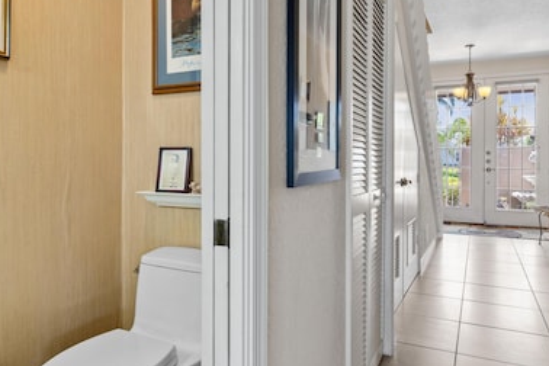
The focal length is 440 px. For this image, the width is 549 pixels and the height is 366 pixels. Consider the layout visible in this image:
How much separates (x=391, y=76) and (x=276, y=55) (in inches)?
60.4

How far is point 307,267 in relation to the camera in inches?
50.7

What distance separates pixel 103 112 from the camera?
2233 millimetres

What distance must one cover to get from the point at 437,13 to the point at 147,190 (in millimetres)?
3848

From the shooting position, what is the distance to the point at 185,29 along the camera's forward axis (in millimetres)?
2102

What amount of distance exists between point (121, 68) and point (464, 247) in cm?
437

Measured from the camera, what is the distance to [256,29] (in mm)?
931

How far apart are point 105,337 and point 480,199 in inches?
249

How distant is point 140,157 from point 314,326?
4.51ft

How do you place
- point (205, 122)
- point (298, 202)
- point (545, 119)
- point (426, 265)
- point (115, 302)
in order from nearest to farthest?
point (205, 122) < point (298, 202) < point (115, 302) < point (426, 265) < point (545, 119)

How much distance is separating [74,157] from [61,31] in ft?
1.96

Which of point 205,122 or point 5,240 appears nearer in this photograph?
point 205,122

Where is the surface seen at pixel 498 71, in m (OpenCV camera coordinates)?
(3.40, -1.70, 6.68)

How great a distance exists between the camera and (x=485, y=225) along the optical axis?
6792mm

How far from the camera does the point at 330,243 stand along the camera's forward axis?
149 centimetres

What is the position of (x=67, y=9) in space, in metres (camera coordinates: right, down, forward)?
(-0.98, -0.82, 2.01)

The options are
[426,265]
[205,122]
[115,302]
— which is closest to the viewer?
[205,122]

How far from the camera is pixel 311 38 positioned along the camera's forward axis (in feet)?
3.86

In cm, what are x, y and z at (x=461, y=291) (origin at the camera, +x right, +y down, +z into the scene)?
(148, 85, 361)

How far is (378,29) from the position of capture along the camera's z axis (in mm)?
2206

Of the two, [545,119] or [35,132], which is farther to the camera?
[545,119]

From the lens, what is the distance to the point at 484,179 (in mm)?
6810

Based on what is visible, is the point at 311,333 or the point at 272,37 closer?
the point at 272,37
